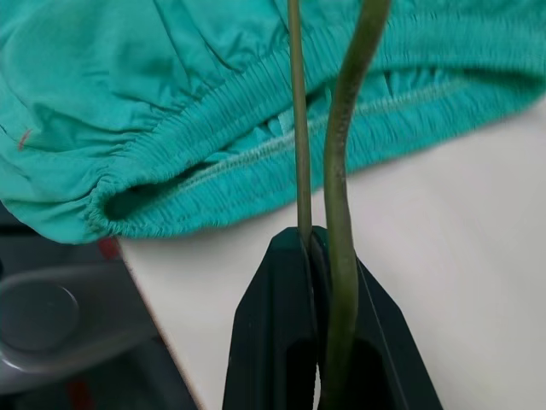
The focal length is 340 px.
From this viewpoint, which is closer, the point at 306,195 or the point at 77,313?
the point at 306,195

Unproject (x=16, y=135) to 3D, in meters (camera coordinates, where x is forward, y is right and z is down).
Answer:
(0.139, -0.105, -0.029)

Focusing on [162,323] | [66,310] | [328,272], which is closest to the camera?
[328,272]

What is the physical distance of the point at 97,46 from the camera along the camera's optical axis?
0.473ft

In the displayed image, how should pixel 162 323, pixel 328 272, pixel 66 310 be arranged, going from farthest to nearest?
1. pixel 66 310
2. pixel 162 323
3. pixel 328 272

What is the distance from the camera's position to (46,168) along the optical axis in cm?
13.7

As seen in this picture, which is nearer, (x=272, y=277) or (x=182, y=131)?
(x=272, y=277)

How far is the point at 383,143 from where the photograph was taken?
0.526ft

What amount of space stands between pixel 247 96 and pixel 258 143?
2.2cm

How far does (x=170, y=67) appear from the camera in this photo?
5.71 inches

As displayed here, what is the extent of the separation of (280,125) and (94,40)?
0.088 meters

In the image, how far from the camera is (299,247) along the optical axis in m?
0.078

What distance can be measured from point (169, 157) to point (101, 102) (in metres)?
0.039

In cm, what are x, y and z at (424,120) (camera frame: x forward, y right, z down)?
(16.6, 7.8, -4.2)

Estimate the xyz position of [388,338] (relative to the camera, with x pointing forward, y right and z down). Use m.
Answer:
(0.059, 0.021, 0.024)

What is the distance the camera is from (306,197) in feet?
0.301

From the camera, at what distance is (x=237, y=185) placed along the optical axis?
5.68 inches

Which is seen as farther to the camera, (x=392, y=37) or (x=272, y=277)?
(x=392, y=37)

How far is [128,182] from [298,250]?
8.1cm

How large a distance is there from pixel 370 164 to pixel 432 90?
0.168 ft

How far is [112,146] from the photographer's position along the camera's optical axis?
0.141 m

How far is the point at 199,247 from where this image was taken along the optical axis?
0.149 meters
